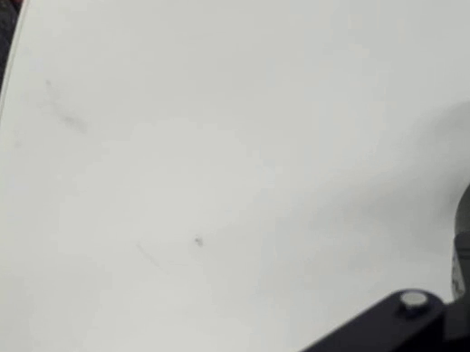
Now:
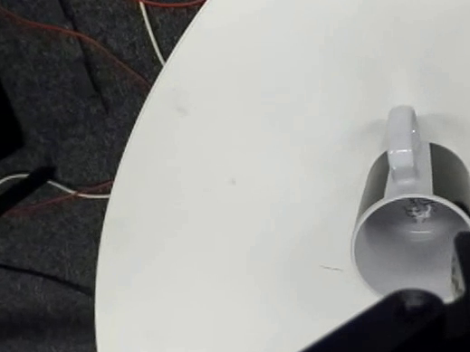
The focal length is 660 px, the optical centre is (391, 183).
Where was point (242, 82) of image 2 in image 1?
[178, 52]
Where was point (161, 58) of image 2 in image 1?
hidden
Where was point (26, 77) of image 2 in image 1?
out of view
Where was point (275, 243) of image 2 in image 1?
[292, 332]
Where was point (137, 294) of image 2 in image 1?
out of view
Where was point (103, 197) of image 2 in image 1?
hidden
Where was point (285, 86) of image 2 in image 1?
[269, 49]
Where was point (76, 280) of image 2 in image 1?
hidden
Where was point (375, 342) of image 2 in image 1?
on the gripper
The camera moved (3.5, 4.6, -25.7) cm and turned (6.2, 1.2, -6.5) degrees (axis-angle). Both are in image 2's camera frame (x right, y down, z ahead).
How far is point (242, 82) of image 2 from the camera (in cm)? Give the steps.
Match in image 1: (178, 52)
Lens distortion: small
Corrected for the turn = (178, 52) rotated by (-6.2, -1.2, 6.5) degrees = (179, 101)
Shift in x = 179 - 242 = -63 px
Pixels from centre = 179 - 391 = -212 px
Depth = (focal length · move right - pixels from centre · move ahead) / shift = (660 · 3.5 - (-212) · (-25.7)) / (-63) = (2310 - 5448.4) / (-63) = -3138.4 / (-63) = 49.8 cm
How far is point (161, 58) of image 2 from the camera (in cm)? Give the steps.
Match in image 1: hidden, so can't triangulate
Depth by eye ≈ 126.9 cm
